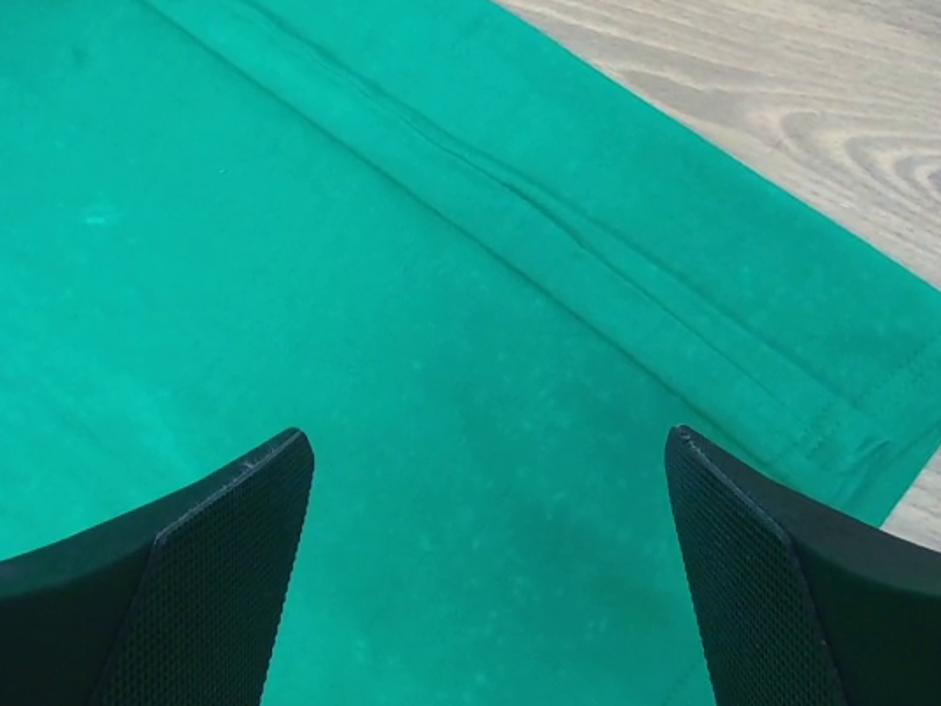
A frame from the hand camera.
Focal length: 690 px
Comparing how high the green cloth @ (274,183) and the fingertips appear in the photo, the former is higher.
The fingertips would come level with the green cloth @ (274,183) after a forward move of 0.143 meters.
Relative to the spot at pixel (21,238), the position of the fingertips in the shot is lower.
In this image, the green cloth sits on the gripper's left.
